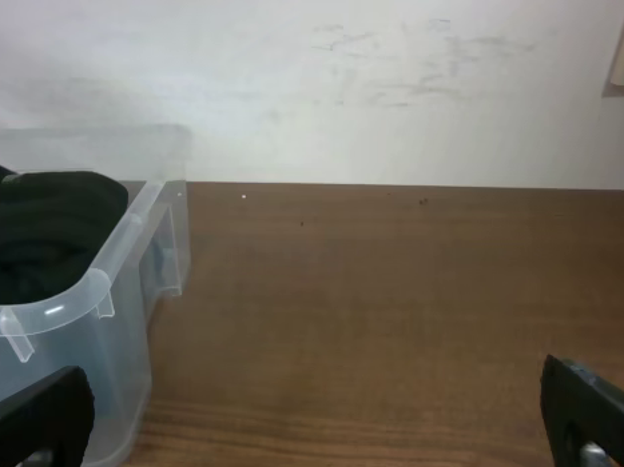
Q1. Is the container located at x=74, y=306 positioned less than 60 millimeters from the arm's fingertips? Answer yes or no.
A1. no

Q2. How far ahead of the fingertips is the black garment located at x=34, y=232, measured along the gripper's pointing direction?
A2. 16.8 centimeters

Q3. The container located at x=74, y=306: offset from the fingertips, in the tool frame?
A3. left 9.8 centimeters, then down 3.7 centimeters, then forward 8.5 centimeters

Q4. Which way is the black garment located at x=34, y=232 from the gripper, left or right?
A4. left

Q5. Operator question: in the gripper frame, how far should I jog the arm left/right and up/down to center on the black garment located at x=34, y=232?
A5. left 16.3 centimeters, then down 4.0 centimeters

